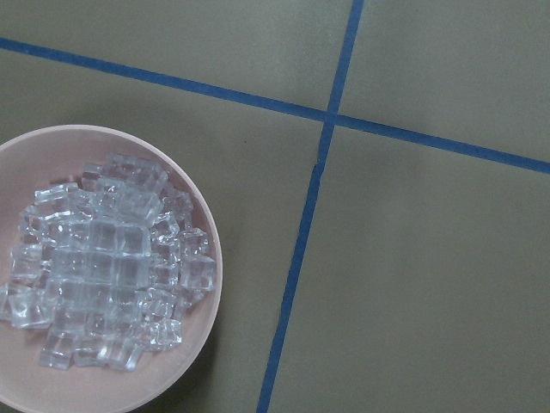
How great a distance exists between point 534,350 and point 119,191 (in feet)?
1.286

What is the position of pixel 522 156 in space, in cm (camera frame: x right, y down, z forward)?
(22.8, -4.5, 36.7)

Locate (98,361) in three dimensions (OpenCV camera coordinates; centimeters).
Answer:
(-14.2, 12.5, 31.8)

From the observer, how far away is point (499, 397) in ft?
1.191

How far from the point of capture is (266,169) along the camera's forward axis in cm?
36.8

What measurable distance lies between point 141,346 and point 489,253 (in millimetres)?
316

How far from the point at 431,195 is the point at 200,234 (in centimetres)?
21.2

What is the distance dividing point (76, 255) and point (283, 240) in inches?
6.78

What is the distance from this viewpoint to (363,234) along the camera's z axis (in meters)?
0.367

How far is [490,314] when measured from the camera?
0.365m

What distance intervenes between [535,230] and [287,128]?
0.248 meters

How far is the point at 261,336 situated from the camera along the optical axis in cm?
36.6

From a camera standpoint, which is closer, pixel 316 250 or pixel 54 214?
pixel 54 214

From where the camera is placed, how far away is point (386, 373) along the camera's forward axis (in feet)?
1.196

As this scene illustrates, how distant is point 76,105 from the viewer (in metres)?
0.370

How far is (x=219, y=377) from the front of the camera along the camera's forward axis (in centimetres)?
36.5

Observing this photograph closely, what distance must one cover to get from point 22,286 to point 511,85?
0.460m

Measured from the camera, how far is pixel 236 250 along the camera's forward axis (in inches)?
14.45

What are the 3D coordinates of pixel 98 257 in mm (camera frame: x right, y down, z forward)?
(-139, 41, 312)

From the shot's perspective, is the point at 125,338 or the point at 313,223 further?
the point at 313,223

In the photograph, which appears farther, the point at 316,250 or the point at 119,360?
the point at 316,250
